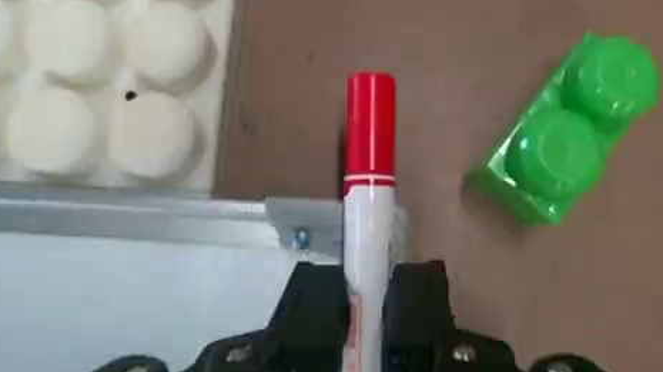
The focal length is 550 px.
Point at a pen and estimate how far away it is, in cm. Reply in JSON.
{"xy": [367, 197], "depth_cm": 13.4}
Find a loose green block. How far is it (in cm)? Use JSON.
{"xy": [568, 134], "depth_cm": 16.4}
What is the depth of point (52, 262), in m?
0.172
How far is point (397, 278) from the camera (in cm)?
13.3
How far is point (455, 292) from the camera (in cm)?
20.6
